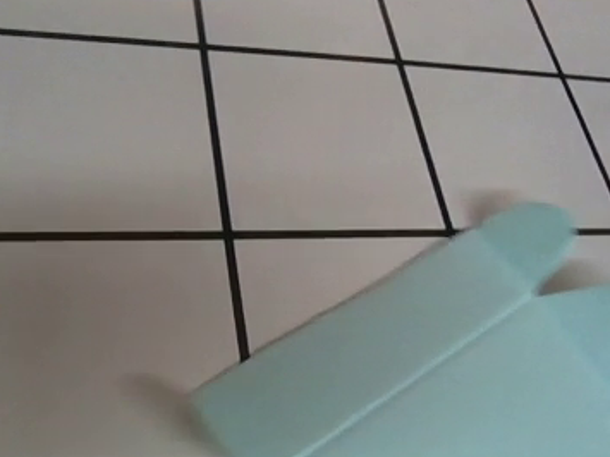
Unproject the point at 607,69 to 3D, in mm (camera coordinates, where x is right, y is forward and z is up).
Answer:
(175, 396, 91)

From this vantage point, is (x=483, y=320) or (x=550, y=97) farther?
(x=550, y=97)

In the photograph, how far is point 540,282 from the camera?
0.986ft

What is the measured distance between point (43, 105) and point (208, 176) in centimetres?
7.2

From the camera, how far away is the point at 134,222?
261 millimetres

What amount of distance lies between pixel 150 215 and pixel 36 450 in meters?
0.10

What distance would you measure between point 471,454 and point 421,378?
33 mm

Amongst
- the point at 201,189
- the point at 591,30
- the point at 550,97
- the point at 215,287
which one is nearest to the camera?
the point at 215,287

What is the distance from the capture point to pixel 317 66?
13.05 inches

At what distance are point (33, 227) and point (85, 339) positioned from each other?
0.157 feet

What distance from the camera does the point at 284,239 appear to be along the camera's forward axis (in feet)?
0.91

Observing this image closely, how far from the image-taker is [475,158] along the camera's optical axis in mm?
329

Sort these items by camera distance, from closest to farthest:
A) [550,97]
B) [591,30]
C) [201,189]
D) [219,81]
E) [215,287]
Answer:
[215,287]
[201,189]
[219,81]
[550,97]
[591,30]

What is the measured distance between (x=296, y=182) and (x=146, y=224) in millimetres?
67

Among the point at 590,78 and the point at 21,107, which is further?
the point at 590,78

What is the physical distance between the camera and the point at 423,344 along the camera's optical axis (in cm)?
26.8

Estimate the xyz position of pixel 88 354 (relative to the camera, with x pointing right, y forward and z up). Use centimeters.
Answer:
(-7.4, 23.0, -4.3)

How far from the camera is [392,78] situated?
1.121 feet

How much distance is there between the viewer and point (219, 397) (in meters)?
0.23

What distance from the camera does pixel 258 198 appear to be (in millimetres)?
283

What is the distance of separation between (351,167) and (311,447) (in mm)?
127

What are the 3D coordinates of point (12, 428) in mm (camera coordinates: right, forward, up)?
(-93, 211, -63)

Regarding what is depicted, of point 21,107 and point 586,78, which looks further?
point 586,78
